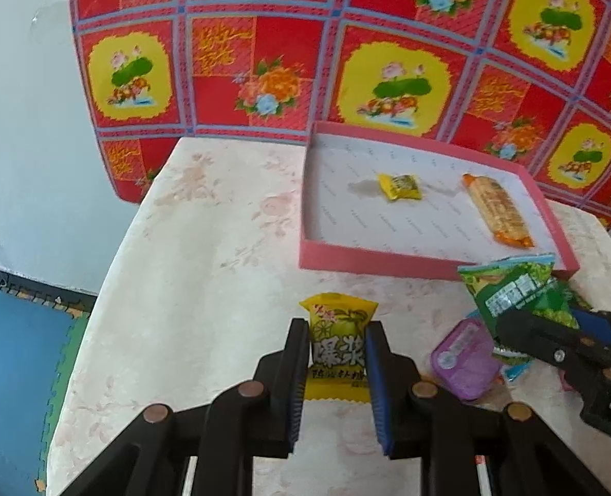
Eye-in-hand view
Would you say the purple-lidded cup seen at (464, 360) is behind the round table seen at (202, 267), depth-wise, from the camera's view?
Nope
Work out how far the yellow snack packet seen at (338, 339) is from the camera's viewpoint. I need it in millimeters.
About 115 mm
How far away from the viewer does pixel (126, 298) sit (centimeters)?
About 19.9 cm
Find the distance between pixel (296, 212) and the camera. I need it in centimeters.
About 27.4 cm
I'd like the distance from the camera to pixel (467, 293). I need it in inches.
About 9.3 in
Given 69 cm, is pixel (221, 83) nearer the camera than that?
Yep
